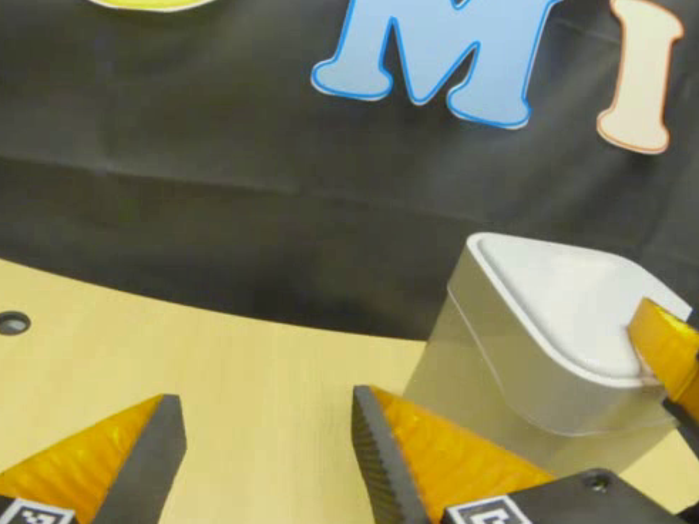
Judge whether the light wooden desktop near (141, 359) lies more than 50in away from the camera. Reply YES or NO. NO
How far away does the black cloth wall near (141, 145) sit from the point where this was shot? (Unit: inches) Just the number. 23.6
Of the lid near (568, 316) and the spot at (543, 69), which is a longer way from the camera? spot at (543, 69)
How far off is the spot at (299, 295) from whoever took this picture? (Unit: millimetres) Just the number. 754
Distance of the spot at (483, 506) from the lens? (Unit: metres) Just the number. 0.082
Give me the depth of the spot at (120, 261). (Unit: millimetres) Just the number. 678
